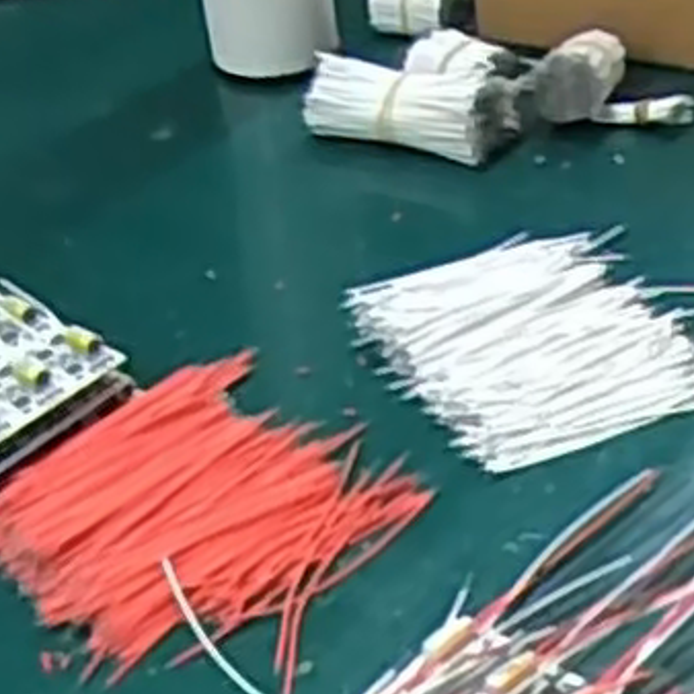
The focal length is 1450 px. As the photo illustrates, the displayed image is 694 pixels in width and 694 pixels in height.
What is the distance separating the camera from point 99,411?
521 millimetres

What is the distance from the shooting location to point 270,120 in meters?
0.734

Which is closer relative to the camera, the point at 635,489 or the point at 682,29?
the point at 635,489

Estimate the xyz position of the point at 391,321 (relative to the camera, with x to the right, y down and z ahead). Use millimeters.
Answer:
(17, -10, 541)

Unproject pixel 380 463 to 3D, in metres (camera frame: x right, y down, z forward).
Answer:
(0.011, 0.038, 0.482)

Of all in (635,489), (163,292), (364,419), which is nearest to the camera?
(635,489)

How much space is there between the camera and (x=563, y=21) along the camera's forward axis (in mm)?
719

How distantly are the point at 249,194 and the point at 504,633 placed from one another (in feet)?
1.043

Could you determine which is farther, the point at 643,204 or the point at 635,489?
the point at 643,204

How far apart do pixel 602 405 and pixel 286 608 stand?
13.0cm

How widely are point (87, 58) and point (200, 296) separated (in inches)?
10.04

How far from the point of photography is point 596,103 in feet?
2.145

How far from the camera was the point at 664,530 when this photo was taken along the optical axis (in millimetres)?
433

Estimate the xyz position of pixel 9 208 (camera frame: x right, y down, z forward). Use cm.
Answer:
(-15.0, -6.2, 66.2)

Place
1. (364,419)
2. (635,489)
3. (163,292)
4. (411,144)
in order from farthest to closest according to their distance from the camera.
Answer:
(411,144), (163,292), (364,419), (635,489)

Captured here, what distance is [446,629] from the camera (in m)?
0.403

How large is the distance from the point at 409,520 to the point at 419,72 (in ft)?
0.928

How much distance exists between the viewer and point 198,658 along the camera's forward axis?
419 millimetres

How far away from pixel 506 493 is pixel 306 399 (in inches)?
3.55

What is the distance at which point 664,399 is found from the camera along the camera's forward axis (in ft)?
1.599

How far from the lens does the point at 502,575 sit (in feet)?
1.419

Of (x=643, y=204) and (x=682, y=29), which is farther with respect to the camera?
(x=682, y=29)

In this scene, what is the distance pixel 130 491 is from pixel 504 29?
0.377 m
